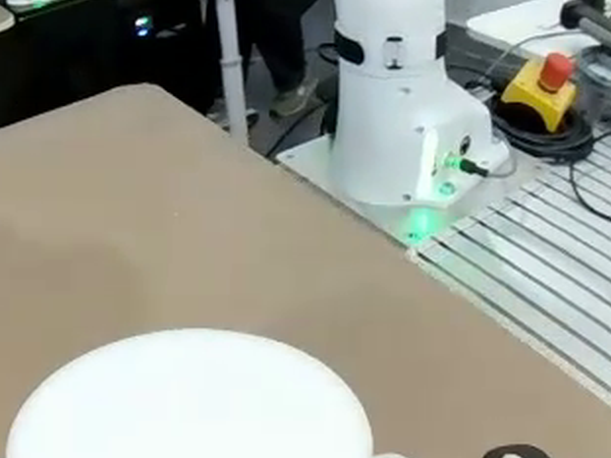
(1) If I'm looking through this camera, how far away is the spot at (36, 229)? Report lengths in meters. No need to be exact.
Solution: 0.54
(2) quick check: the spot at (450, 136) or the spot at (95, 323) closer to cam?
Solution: spot at (95, 323)
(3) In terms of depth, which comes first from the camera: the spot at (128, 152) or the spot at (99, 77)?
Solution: spot at (128, 152)
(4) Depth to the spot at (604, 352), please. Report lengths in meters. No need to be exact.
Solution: 0.58
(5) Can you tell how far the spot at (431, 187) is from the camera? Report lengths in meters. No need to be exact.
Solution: 0.75
